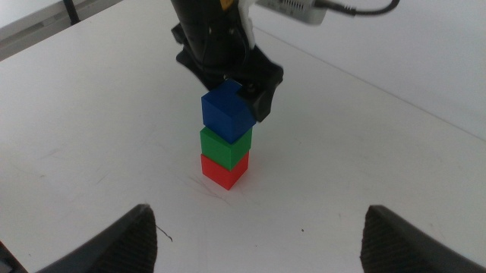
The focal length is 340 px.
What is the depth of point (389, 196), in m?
0.529
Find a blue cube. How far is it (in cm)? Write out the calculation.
Location: (228, 118)
Endpoints: (212, 90), (242, 134)
Apparent span = sqrt((242 - 212)^2 + (134 - 90)^2) = 53 px
Physical span: about 6.6 cm
Distance from the camera = focal length * physical span / apparent span = 340 * 6.6 / 53 = 42.3 cm
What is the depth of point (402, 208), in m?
0.517
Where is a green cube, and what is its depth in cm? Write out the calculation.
Location: (225, 152)
Endpoints: (202, 148), (249, 149)
Apparent span = sqrt((249 - 202)^2 + (149 - 148)^2) = 47 px
Physical span: about 6.5 cm
Distance from the camera = focal length * physical span / apparent span = 340 * 6.5 / 47 = 47.0 cm
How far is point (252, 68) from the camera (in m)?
0.327
